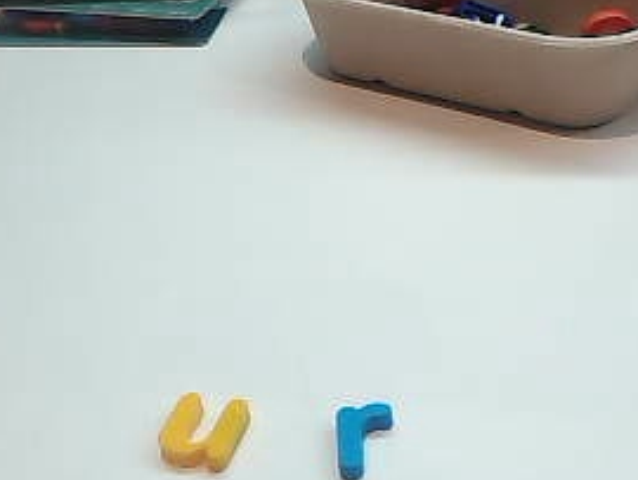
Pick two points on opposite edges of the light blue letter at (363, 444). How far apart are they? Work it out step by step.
Physical span ≈ 2.0 cm
Edge pixels: (363, 407), (363, 474)
Apparent span = 474 − 407 = 67 px
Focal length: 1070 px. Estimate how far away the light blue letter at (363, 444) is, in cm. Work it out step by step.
Depth = focal length × physical span / apparent span = 1070 × 2.0 / 67 = 31.9 cm
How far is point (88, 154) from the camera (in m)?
0.464
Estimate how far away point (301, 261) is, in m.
0.389
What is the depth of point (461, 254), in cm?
38.8
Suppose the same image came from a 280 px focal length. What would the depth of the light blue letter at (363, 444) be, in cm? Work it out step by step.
Depth = focal length × physical span / apparent span = 280 × 2.0 / 67 = 8.4 cm
